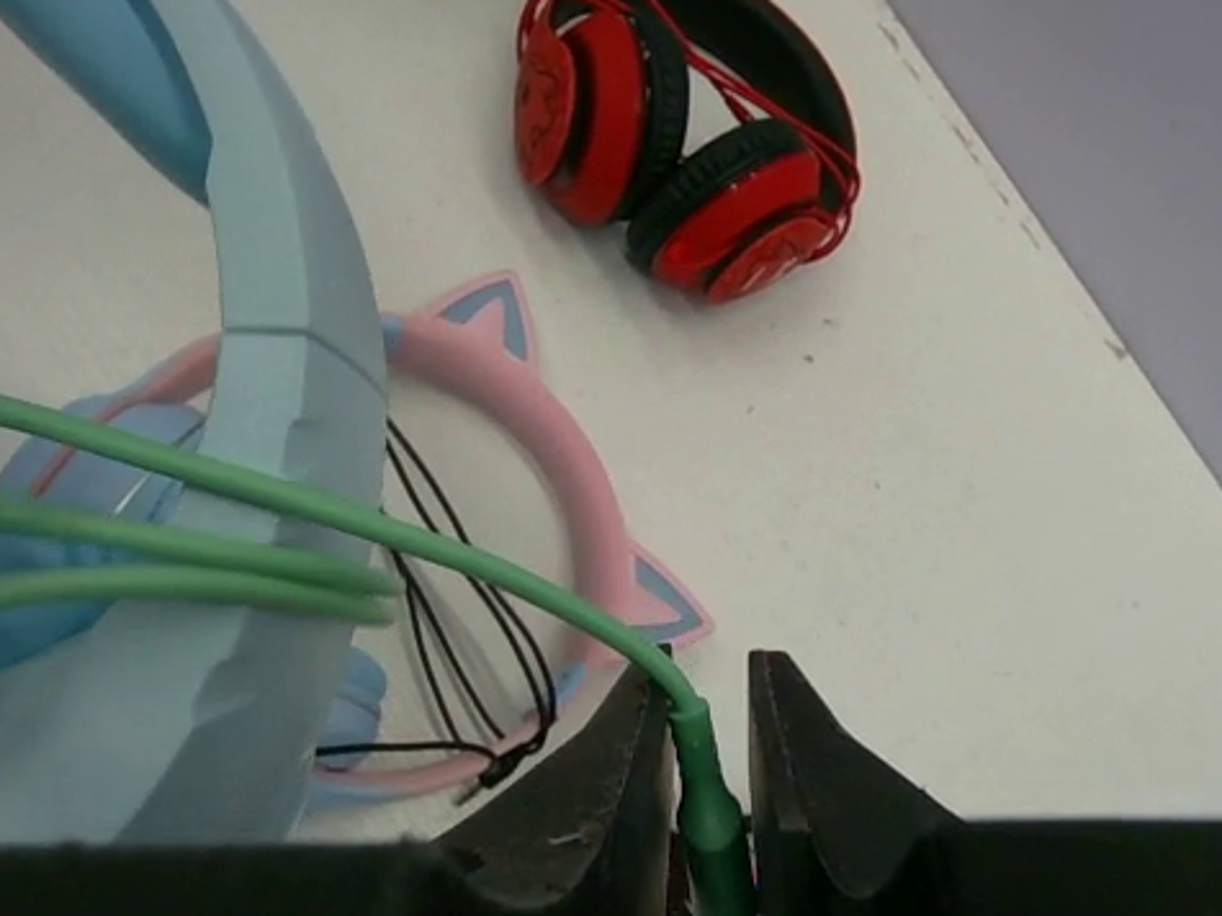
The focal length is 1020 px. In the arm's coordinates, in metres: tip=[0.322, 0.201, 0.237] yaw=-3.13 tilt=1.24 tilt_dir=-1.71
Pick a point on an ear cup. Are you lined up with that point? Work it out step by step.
Ear cup: at (752, 178)
Going straight down, the gripper lands at: (444, 795)
Offset right in the image ≈ 0.092 m
Offset up in the image ≈ 0.240 m
Image right, in the arm's axes = (cos(yaw), sin(yaw)) = (cos(-3.13), sin(-3.13)) = (-1.000, -0.012)
Image up, in the arm's axes = (-sin(yaw), cos(yaw)) = (0.012, -1.000)
Move = offset right × image right + offset up × image up = 0.092 × (-1.000, -0.012) + 0.240 × (0.012, -1.000) = (-0.089, -0.241) m
Goal = tip + move = (0.322, 0.201) + (-0.089, -0.241) = (0.233, -0.040) m
Length of the move = √((-0.089)² + (-0.241)²) = 0.257 m
Lined up (within 0.02 m)? 0.257 ≥ 0.02, so no
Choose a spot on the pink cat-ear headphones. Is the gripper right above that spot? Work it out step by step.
Pink cat-ear headphones: at (466, 346)
Going straight down, the gripper lands at: (444, 795)
Offset right in the image ≈ -0.005 m (measured in the arm's xy plane; from this camera angle, the point appears right of the landing spot)
Offset up in the image ≈ 0.170 m
Image right, in the arm's axes = (cos(yaw), sin(yaw)) = (cos(-3.13), sin(-3.13)) = (-1.000, -0.012)
Image up, in the arm's axes = (-sin(yaw), cos(yaw)) = (0.012, -1.000)
Move = offset right × image right + offset up × image up = -0.005 × (-1.000, -0.012) + 0.170 × (0.012, -1.000) = (0.007, -0.170) m
Goal = tip + move = (0.322, 0.201) + (0.007, -0.170) = (0.329, 0.031) m
Length of the move = √(0.007² + (-0.170)²) = 0.170 m
Lined up (within 0.02 m)? 0.170 ≥ 0.02, so no
